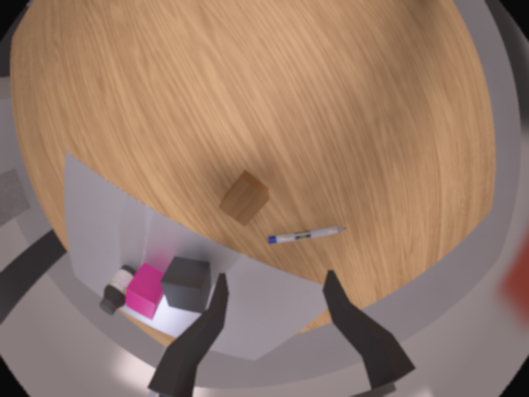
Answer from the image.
fingertips to the block seen at (245, 199), forward component along the approach axis only, in cm? Use a full sentence. In the gripper's forward direction, the gap from the tips to the block seen at (245, 199) measures 9.0 cm.
fingertips to the pen seen at (304, 235), forward component along the approach axis only, in cm? Use a full sentence. In the gripper's forward direction, the gap from the tips to the pen seen at (304, 235) measures 11.8 cm.
fingertips to the box seen at (145, 292), forward component along the approach axis only, in cm? Use a full sentence. In the gripper's forward direction, the gap from the tips to the box seen at (145, 292) measures 7.1 cm.
fingertips to the cube seen at (187, 284), forward component along the approach axis only, in cm? Use a full sentence. In the gripper's forward direction, the gap from the tips to the cube seen at (187, 284) measures 7.2 cm.
fingertips to the bottle seen at (117, 289), forward component along the approach axis only, in cm? Use a full sentence. In the gripper's forward direction, the gap from the tips to the bottle seen at (117, 289) measures 6.6 cm.
